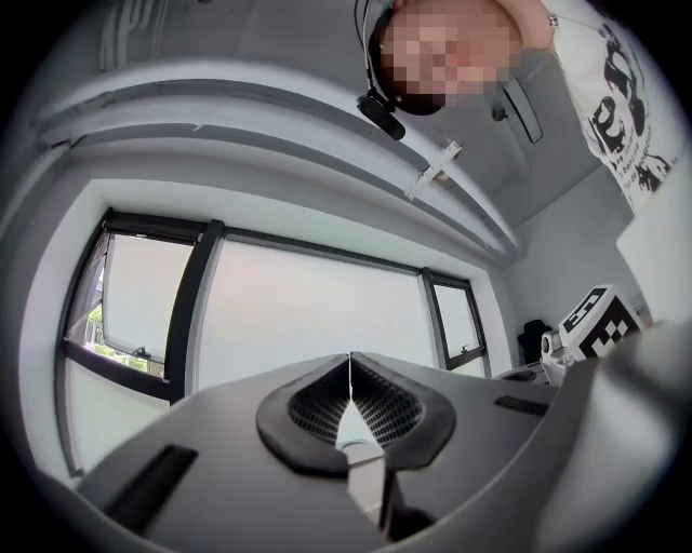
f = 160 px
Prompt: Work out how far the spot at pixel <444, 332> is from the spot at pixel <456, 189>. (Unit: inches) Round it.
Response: 45 inches

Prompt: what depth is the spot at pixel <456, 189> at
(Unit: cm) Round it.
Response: 99 centimetres

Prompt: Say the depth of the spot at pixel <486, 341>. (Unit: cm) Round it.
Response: 151 centimetres

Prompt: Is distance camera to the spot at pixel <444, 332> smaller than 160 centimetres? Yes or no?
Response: yes

